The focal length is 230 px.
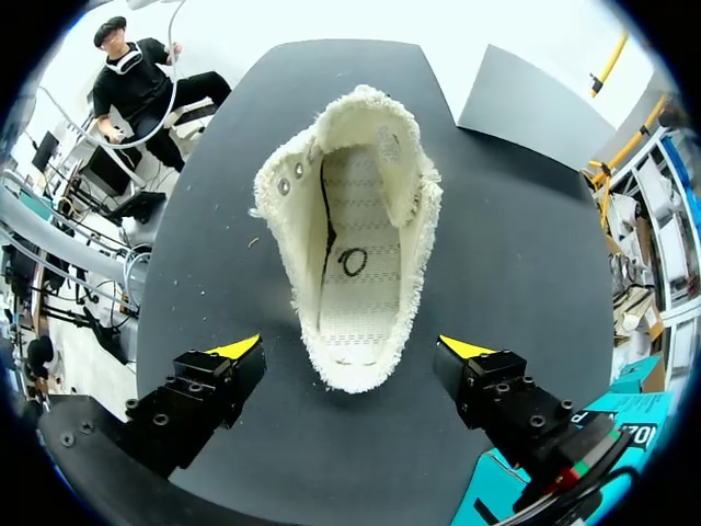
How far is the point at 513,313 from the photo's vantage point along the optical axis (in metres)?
0.184

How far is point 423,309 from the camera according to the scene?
188 mm

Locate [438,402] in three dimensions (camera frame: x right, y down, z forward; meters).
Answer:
(0.075, 0.123, 0.162)

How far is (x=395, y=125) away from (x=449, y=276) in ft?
0.464

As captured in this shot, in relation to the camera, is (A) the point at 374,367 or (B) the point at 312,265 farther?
(B) the point at 312,265

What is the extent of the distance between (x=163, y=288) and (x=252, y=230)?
0.128m

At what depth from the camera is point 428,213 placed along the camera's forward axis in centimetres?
10.9

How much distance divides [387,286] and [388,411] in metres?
0.107

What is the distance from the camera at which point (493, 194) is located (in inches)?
8.84

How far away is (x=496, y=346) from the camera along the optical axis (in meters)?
0.174

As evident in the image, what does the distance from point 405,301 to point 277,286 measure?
0.373 ft

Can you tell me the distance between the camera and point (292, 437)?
0.153m

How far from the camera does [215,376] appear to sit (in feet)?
0.207

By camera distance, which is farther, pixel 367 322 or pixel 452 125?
pixel 452 125

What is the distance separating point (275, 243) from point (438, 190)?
0.502ft

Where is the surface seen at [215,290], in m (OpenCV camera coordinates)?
(-0.130, 0.029, 0.193)

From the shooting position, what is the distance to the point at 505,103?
19.8cm

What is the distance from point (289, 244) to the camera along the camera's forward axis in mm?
129

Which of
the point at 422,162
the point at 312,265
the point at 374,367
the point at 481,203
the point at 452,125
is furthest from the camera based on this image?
the point at 452,125

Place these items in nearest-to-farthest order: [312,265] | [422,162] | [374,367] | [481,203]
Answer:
[422,162] < [374,367] < [312,265] < [481,203]

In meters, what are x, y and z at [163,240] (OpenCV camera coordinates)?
(-0.226, -0.024, 0.211)

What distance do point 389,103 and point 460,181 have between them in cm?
17.1
